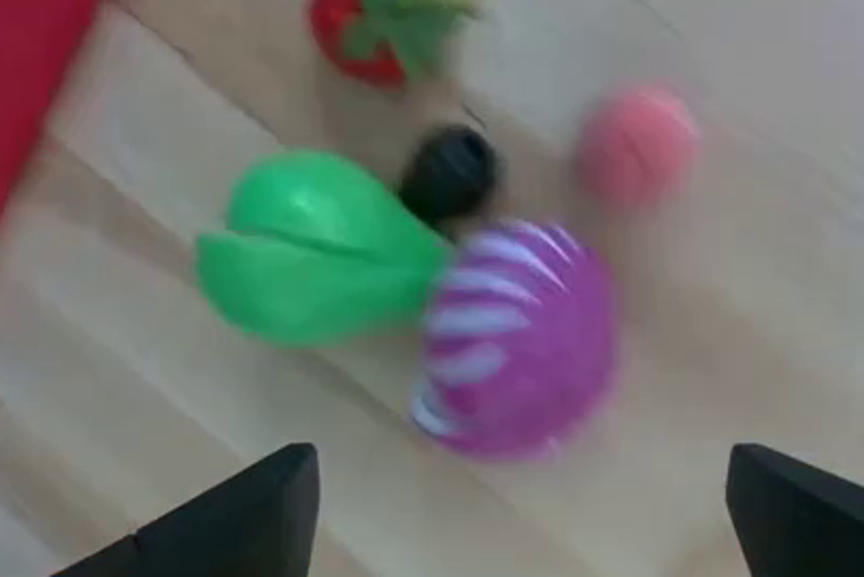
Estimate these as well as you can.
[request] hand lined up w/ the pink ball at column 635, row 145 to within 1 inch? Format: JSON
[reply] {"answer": false}
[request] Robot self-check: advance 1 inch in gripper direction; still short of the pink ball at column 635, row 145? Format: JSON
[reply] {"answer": true}
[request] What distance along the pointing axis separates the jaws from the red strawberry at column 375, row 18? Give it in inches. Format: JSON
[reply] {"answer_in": 3.4}
